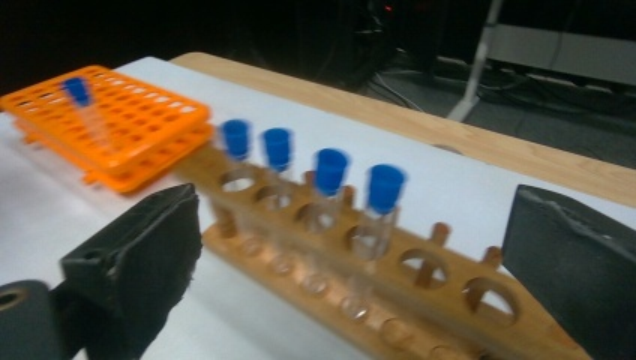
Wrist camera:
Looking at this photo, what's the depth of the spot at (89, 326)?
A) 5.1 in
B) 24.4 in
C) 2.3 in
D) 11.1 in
C) 2.3 in
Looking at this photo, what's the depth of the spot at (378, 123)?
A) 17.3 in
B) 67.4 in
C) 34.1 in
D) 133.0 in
A) 17.3 in
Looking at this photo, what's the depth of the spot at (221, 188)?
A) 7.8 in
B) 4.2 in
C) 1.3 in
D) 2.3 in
A) 7.8 in
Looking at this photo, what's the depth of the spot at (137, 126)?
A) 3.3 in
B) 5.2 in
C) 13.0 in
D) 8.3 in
C) 13.0 in
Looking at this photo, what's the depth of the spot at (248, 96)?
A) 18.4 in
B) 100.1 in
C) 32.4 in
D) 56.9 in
A) 18.4 in
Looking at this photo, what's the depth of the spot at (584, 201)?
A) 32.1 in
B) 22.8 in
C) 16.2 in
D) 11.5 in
D) 11.5 in
